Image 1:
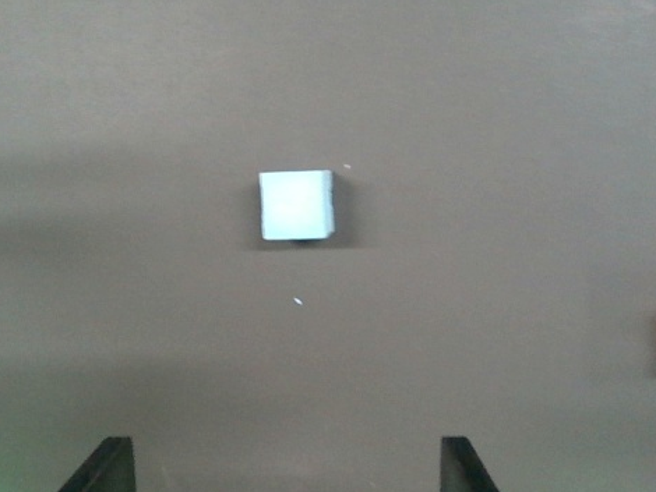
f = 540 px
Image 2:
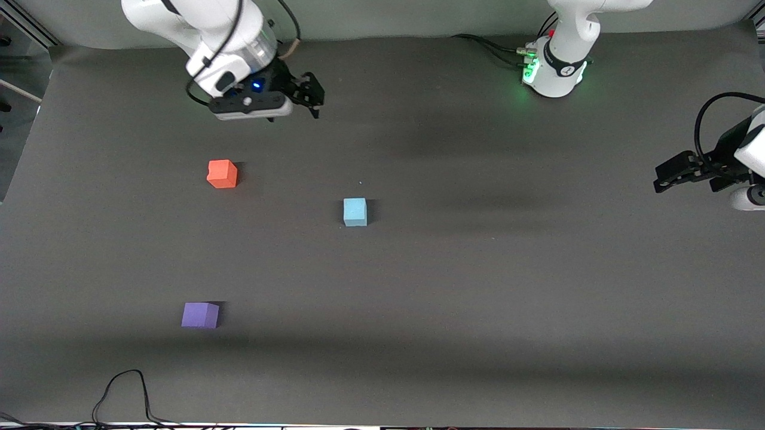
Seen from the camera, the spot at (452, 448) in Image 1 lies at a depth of 14.1 centimetres.
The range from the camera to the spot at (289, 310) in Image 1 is 57.7 centimetres.
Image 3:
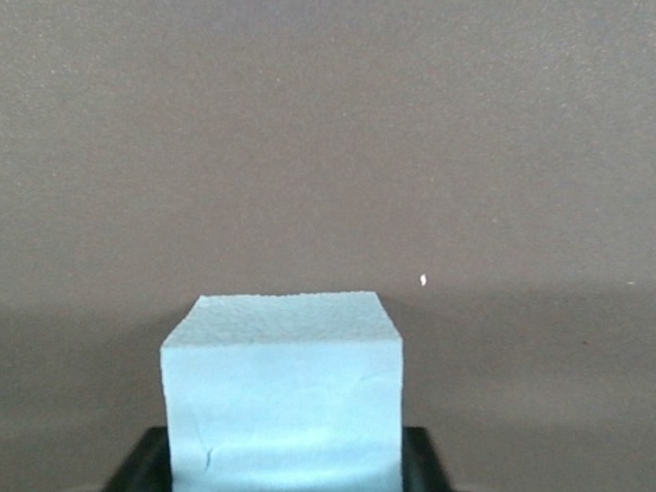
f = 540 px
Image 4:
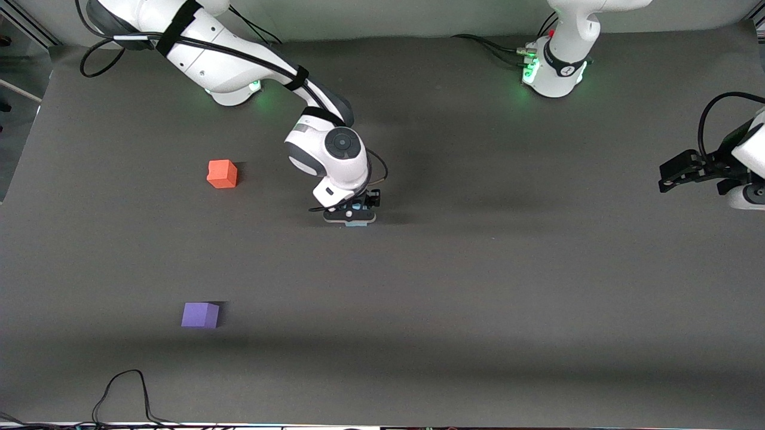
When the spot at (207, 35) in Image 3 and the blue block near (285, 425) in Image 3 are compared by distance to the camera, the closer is the blue block near (285, 425) in Image 3.
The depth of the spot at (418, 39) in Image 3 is 18.1 centimetres.
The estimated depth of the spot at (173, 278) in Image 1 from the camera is 58.5 centimetres.
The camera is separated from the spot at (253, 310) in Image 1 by 58.2 centimetres.
